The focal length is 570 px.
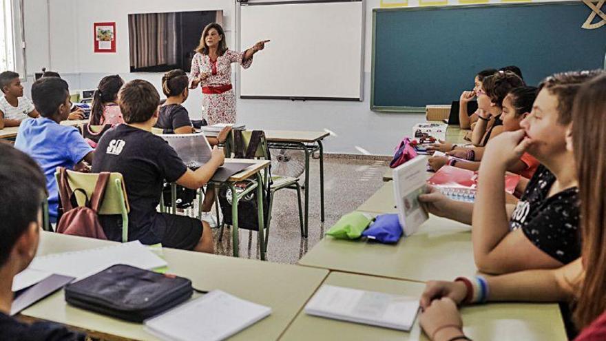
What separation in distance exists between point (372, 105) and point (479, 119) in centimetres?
365

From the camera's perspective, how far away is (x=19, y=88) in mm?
5492

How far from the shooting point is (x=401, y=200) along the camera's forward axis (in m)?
1.71

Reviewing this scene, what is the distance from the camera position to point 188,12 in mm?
8055

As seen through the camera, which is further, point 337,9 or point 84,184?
point 337,9

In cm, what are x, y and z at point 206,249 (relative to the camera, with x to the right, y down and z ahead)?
(-50, 41, 297)

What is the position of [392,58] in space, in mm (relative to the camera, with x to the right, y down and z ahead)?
(1143, -1430, 7340)

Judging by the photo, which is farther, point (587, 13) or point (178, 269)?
point (587, 13)

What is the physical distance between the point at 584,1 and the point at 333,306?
6391mm

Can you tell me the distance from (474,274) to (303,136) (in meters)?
3.14

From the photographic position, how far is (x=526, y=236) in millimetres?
1407

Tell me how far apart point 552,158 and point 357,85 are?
20.2 ft

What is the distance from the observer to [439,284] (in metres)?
1.33

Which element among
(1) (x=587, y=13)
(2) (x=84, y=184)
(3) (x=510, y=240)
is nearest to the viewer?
(3) (x=510, y=240)

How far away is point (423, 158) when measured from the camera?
1.80 m

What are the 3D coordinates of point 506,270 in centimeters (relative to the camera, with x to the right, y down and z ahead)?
(52, 26, 146)

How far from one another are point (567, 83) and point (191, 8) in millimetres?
7305

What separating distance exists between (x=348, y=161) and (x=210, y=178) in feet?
15.8

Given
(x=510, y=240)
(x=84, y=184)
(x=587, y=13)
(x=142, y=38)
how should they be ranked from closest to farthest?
1. (x=510, y=240)
2. (x=84, y=184)
3. (x=587, y=13)
4. (x=142, y=38)

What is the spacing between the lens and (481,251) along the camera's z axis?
1.49 metres

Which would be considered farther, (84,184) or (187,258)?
(84,184)

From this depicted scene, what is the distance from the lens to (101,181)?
2385mm

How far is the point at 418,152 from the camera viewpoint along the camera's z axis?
3.51 meters
